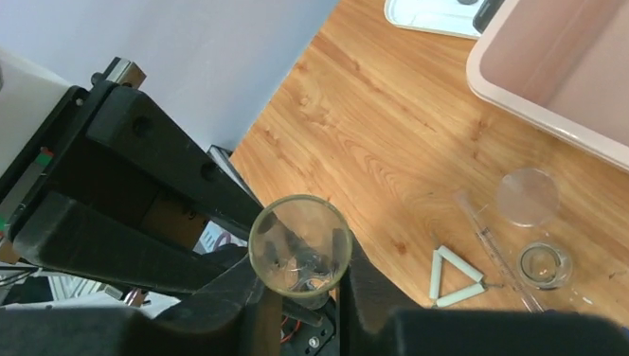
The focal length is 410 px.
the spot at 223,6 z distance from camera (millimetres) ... 604
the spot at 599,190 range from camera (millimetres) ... 386
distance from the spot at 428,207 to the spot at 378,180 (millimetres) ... 80
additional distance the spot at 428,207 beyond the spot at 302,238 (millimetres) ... 373
